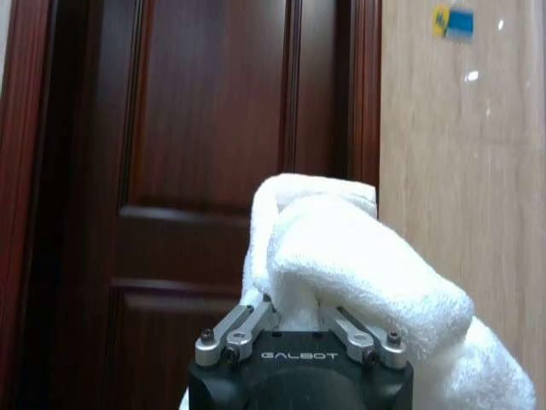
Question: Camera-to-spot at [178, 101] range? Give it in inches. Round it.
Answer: Approximately 29 inches.

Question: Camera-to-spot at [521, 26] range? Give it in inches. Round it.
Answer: Approximately 31 inches.

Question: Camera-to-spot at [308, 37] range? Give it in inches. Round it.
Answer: Approximately 31 inches.

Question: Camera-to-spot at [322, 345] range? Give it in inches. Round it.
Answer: Approximately 5 inches.

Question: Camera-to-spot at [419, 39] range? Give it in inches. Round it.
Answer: Approximately 29 inches.

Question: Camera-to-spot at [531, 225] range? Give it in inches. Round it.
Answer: Approximately 30 inches.

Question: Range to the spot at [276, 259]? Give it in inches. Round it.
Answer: Approximately 7 inches.

